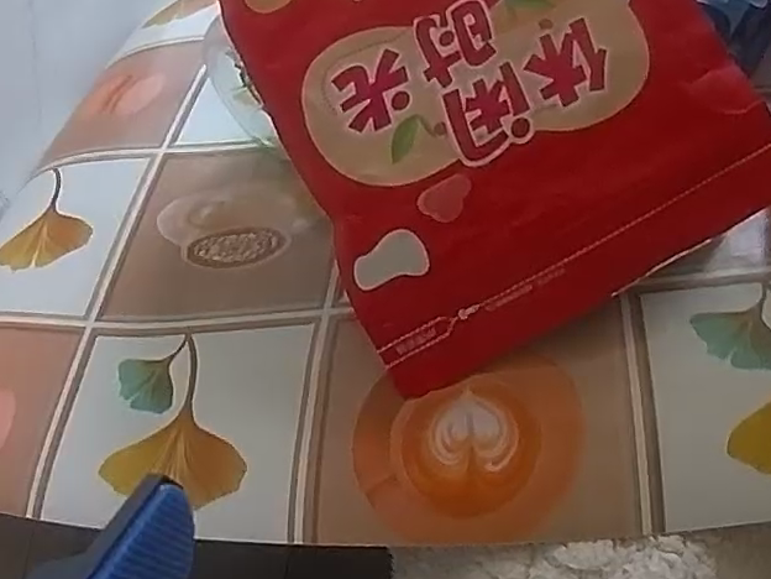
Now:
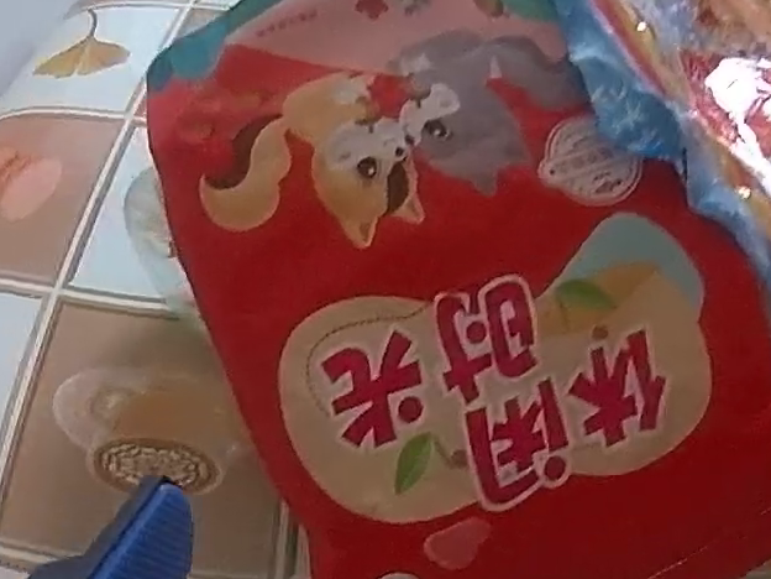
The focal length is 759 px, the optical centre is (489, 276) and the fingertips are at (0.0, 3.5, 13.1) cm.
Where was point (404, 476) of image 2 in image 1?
[398, 149]
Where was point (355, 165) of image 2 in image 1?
out of view
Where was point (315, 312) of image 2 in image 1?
[326, 49]
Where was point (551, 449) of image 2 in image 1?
[516, 113]
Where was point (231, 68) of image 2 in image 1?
out of view
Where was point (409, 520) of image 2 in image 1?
[404, 182]
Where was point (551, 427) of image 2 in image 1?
[514, 96]
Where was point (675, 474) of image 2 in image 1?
[632, 126]
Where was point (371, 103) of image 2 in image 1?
out of view
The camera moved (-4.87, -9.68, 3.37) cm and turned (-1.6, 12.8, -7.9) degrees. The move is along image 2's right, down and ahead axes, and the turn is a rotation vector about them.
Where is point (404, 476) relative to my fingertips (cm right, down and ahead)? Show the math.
Same point in image 1: (398, 149)
Lens distortion: small
Without the rotation = (398, 149) rotated by (1.6, -12.8, 7.9) degrees = (239, 96)
Shift in y = 96 − 476 = -380 px
Pixels from centre = 96 − 276 = -180 px
Depth = (focal length × move down − pixels from centre × move ahead) ÷ shift = (759 × (-9.68) − (-180) × 3.37) ÷ (-380) = (-7347.12 − (-606.6)) ÷ (-380) = -6740.52 ÷ (-380) = 17.7 cm
Right of the camera = (x − centre x) × depth ÷ focal length = (404 − 489) × 17.7 ÷ 759 = -2.0 cm
Down from the camera = (y − centre y) × depth ÷ focal length = (476 − 276) × 17.7 ÷ 759 = 4.7 cm
Offset = (right, down, depth) − fingertips = (-2.0, 4.7, 17.7) − (0.0, 3.5, 13.1) = (-2.0, 1.2, 4.6) cm
Between the fingers? no
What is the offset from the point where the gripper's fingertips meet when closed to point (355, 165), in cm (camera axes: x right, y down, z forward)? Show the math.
Same point in image 1: out of view, so can't triangulate
Estimated depth ≈ 18.7 cm
Right of the camera = (x − centre x) × depth ÷ focal length = (355 − 489) × 18.7 ÷ 759 = -3.3 cm
Down from the camera = (y − centre y) × depth ÷ focal length = (165 − 276) × 18.7 ÷ 759 = -2.7 cm
Offset = (right, down, depth) − fingertips = (-3.3, -2.7, 18.7) − (0.0, 3.5, 13.1) = (-3.3, -6.2, 5.6) cm
Between the fingers? no
